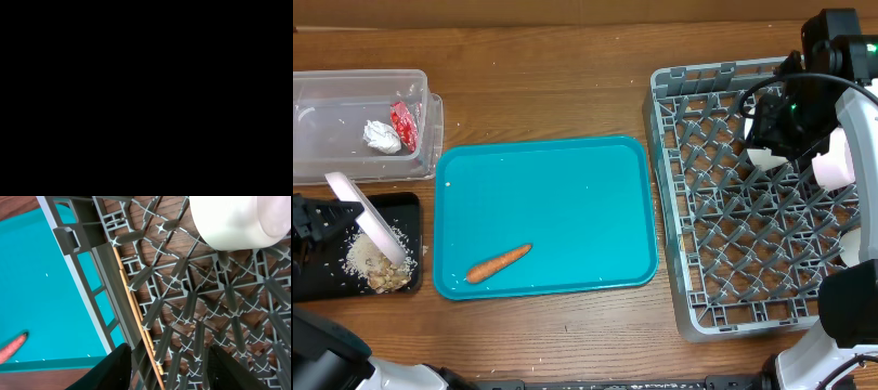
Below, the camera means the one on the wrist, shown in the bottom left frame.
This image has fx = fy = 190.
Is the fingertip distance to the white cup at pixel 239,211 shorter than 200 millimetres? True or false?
true
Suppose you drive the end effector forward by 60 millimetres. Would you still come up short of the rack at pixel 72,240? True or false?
true
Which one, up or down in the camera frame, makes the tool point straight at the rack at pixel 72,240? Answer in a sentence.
Aiming the end effector at the rack at pixel 72,240 requires, in the camera image, a move up.
